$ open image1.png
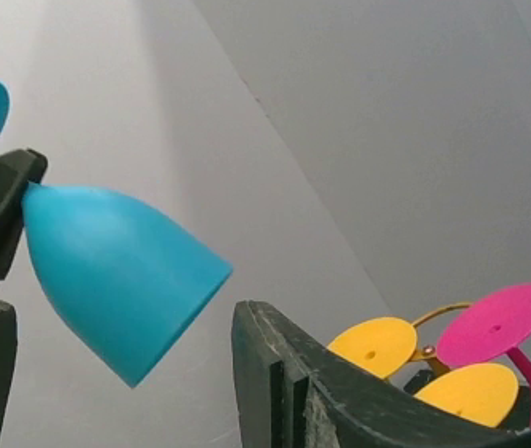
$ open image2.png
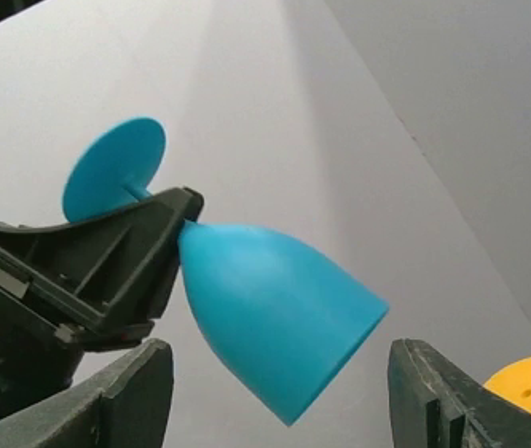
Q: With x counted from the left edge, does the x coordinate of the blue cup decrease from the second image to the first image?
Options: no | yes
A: yes
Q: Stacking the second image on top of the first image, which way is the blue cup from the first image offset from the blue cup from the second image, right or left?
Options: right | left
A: left
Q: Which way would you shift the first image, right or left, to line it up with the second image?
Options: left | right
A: right
